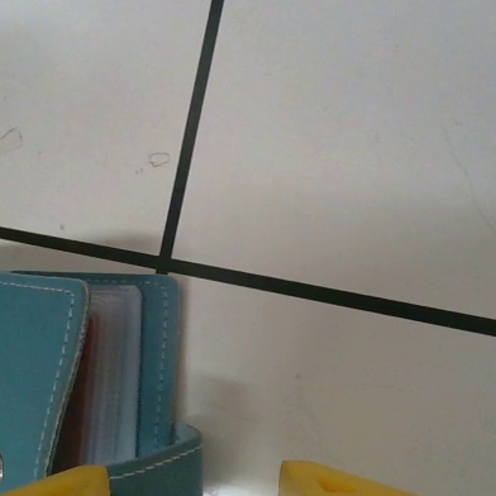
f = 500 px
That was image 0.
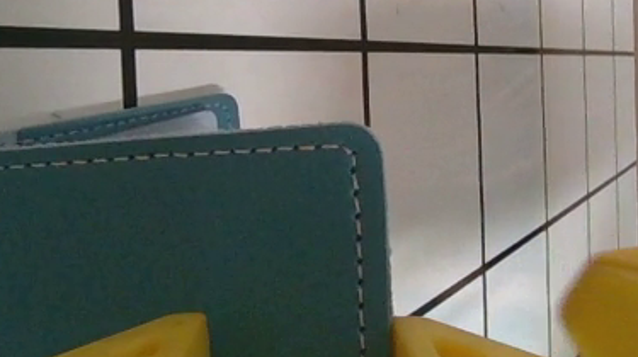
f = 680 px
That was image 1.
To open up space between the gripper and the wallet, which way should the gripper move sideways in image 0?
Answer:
Right.
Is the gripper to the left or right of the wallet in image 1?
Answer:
Right.
